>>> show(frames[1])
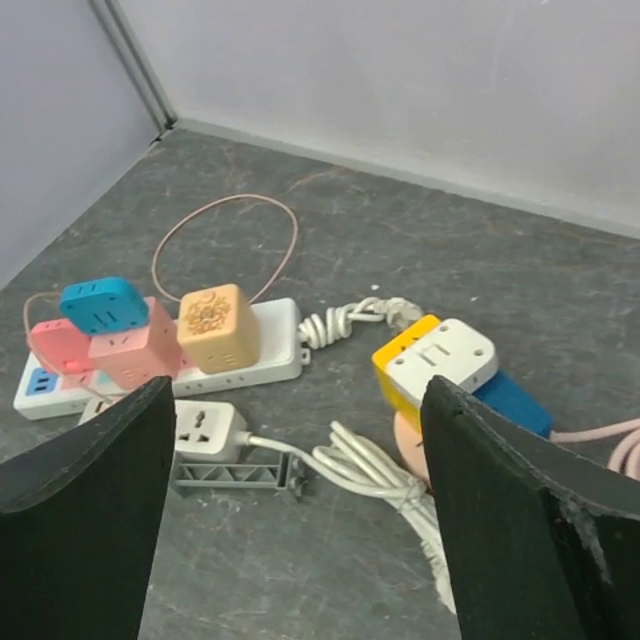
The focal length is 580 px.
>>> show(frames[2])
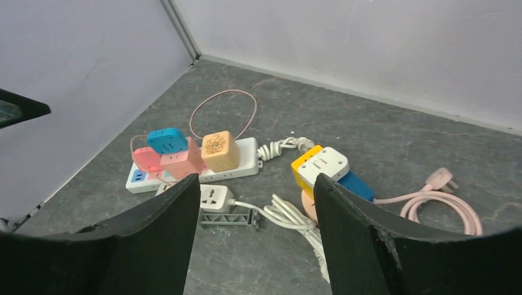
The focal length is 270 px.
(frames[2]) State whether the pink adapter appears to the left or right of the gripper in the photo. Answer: left
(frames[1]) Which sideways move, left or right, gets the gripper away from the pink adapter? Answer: right
